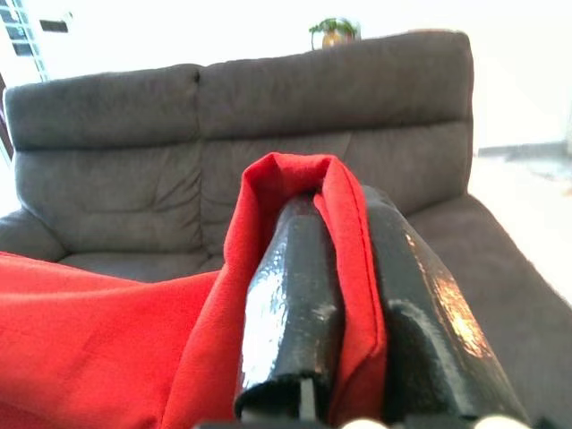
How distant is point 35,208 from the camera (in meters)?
1.133

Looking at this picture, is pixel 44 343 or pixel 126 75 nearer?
pixel 44 343

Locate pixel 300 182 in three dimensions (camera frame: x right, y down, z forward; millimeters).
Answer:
(3, -7, 79)

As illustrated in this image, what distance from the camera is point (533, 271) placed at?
24.05 inches

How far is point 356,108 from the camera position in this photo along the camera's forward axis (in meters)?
0.871

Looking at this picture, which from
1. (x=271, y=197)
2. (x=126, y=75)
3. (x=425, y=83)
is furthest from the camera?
(x=126, y=75)

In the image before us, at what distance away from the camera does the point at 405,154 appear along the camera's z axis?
2.846 feet

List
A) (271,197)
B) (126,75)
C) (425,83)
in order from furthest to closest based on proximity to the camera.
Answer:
(126,75) > (425,83) > (271,197)

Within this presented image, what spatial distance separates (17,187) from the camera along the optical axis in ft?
3.818

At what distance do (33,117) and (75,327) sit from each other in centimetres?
126.2

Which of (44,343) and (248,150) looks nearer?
(44,343)

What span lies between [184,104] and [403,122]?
1.872 ft

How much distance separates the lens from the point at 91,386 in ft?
0.294

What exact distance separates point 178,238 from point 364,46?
697mm

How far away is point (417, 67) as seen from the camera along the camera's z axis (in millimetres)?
834

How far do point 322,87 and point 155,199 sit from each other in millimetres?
554

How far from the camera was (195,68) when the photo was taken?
3.249 feet

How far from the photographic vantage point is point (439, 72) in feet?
2.737

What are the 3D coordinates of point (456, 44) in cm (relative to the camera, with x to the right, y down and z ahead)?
(39.5, -39.5, 83.6)

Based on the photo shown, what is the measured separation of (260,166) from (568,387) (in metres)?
0.484

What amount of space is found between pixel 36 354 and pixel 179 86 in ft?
3.223

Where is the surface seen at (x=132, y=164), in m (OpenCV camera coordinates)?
(-0.446, -0.145, 1.046)
